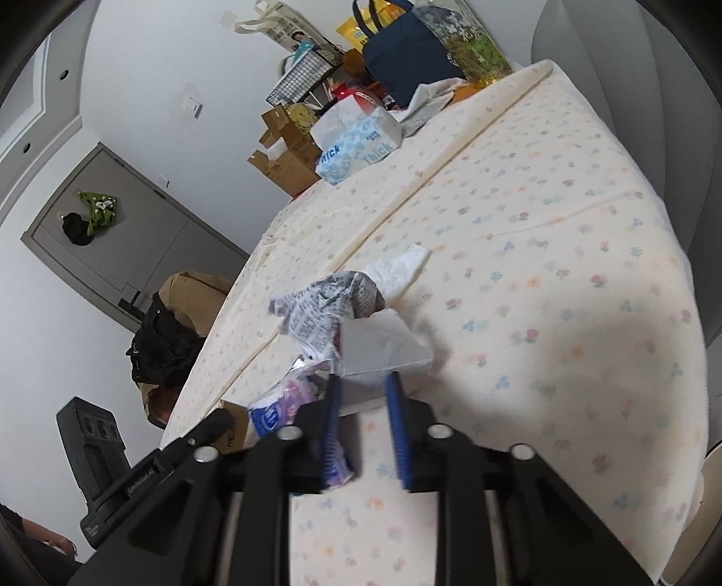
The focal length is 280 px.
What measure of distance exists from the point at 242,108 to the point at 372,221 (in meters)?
1.054

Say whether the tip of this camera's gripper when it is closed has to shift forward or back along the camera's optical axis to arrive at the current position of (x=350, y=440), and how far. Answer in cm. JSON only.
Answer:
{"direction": "forward", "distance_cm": 3.0}

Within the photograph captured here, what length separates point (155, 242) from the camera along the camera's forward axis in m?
1.394

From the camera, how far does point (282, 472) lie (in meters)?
0.065

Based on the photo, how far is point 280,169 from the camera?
596mm

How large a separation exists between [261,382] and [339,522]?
0.179 metres

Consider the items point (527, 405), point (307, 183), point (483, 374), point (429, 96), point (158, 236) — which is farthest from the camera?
point (158, 236)

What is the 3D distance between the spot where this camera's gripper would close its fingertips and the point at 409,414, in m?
0.040

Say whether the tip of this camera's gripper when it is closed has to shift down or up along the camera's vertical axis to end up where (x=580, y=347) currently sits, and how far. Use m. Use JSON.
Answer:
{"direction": "up", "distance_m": 0.019}

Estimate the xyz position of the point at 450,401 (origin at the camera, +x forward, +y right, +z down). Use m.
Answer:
(0.131, 0.045, 0.047)

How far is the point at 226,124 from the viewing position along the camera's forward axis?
923 mm

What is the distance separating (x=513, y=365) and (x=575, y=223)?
0.096 m

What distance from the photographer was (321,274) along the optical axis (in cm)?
28.0

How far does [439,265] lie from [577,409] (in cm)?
13.1

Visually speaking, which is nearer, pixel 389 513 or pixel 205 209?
pixel 389 513

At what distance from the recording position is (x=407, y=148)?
1.002ft

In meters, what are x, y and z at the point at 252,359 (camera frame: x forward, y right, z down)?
(0.313, -0.131, 0.060)

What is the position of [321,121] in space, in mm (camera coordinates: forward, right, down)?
(359, -62, -295)

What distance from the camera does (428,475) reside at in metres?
0.069

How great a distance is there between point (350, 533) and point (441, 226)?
22.3 centimetres

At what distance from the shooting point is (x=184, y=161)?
1.156 m

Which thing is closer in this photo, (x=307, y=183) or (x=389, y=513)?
(x=389, y=513)

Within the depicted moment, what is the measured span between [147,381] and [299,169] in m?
0.717

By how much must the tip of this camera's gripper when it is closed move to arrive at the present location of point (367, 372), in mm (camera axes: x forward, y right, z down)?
(-6, 2, -8)

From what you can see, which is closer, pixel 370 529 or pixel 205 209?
pixel 370 529

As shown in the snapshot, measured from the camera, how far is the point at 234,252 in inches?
71.96

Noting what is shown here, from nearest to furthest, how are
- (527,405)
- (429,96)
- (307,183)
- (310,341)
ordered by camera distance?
(527,405), (310,341), (429,96), (307,183)
